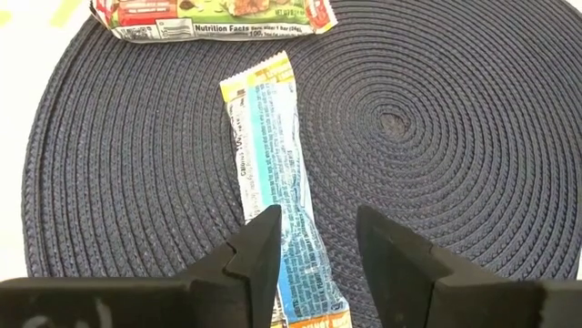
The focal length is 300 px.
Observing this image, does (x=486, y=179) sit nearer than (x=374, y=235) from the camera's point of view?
No

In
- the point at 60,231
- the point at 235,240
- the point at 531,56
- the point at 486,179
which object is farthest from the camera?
the point at 531,56

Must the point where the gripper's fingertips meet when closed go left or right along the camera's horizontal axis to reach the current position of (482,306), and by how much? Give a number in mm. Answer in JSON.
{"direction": "right", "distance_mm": 20}

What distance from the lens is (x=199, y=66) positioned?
0.167 metres

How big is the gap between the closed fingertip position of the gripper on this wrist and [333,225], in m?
0.037

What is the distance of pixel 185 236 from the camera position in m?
0.134

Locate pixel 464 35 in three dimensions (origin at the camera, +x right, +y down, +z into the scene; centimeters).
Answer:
(11.7, -8.8, 19.9)

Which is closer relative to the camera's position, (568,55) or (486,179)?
(486,179)

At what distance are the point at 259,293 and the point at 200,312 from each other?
3.5 centimetres

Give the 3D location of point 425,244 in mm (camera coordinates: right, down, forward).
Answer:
(34, 20, 74)

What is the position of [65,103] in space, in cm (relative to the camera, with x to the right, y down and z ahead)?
(-11.6, -3.2, 15.0)

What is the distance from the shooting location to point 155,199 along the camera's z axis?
0.454ft

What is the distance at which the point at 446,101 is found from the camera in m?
0.178

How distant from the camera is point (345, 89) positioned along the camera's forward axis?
17.2cm

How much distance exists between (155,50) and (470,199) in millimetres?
192

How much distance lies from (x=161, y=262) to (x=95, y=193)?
0.149ft

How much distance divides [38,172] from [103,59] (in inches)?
2.68

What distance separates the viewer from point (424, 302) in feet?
0.206

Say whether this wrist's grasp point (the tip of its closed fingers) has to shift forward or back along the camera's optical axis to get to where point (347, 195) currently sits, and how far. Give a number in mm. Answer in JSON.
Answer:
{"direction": "forward", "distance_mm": 40}

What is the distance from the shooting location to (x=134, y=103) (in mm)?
155

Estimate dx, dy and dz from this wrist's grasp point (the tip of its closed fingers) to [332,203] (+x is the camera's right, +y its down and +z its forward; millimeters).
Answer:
(9, 0, 38)

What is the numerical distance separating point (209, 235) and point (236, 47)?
0.108 m

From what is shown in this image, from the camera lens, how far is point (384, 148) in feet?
0.529

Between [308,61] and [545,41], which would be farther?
[545,41]

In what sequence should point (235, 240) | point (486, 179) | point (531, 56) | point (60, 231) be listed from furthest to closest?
point (531, 56), point (486, 179), point (60, 231), point (235, 240)

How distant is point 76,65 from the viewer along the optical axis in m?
0.159

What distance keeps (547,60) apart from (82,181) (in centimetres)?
29.2
